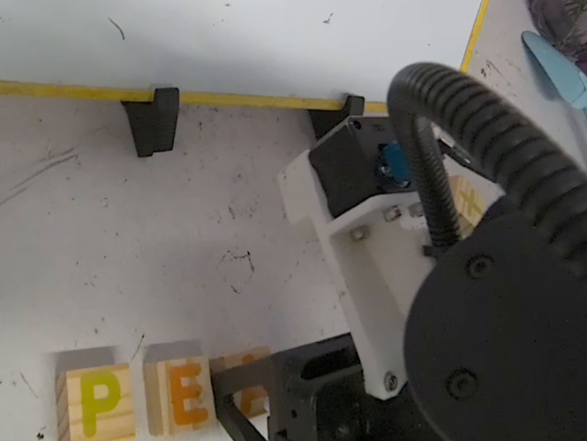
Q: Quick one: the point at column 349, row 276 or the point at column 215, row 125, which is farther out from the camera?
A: The point at column 215, row 125
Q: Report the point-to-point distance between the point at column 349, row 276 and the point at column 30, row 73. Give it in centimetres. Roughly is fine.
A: 16cm
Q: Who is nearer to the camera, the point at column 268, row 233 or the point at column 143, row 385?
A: The point at column 143, row 385
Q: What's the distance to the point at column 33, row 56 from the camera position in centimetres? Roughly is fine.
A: 25cm
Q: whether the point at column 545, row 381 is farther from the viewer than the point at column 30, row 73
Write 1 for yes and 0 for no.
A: 0
